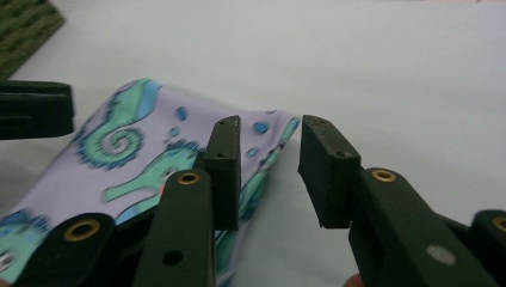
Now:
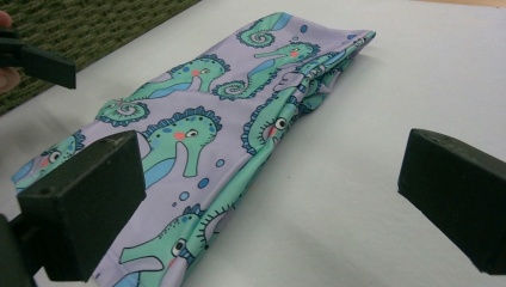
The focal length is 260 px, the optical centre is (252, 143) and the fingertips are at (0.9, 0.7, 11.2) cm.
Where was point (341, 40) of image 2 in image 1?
[247, 143]
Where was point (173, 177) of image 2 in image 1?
out of view
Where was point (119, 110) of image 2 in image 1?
out of view
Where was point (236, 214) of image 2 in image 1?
out of view
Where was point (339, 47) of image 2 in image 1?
[243, 172]
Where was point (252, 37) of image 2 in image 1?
[105, 143]
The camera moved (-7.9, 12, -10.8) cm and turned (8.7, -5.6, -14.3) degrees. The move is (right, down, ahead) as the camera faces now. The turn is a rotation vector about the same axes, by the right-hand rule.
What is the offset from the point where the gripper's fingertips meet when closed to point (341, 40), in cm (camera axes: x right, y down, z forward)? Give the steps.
Match in image 1: (247, 143)
Lens distortion: small
With the camera's turn undone = (247, 143) rotated by (-8.7, 5.6, 14.3) degrees = (268, 184)
Shift in y = 184 - 40 = 144 px
Pixels from centre = 184 - 143 = 41 px
Depth = (focal length * move down - pixels from centre * move ahead) / shift = (260 * 12 - 41 * (-10.8)) / 144 = (3120 - (-442.8)) / 144 = 3562.8 / 144 = 24.7 cm
Right of the camera = (x - centre x) * depth / focal length = (341 - 252) * 24.7 / 260 = 8.5 cm
Down from the camera = (y - centre y) * depth / focal length = (40 - 143) * 24.7 / 260 = -9.8 cm
Offset = (right, down, depth) - fingertips = (8.5, -9.8, 24.7) - (0.9, 0.7, 11.2) = (7.6, -10.5, 13.5) cm
Between the fingers? no
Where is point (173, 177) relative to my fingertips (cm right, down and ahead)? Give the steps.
Match in image 1: out of view, so can't triangulate
Depth by eye: about 17.4 cm
Right of the camera = (x - centre x) * depth / focal length = (173 - 252) * 17.4 / 260 = -5.3 cm
Down from the camera = (y - centre y) * depth / focal length = (177 - 143) * 17.4 / 260 = 2.3 cm
Offset = (right, down, depth) - fingertips = (-5.3, 2.3, 17.4) - (0.9, 0.7, 11.2) = (-6.2, 1.6, 6.2) cm
Between the fingers? no
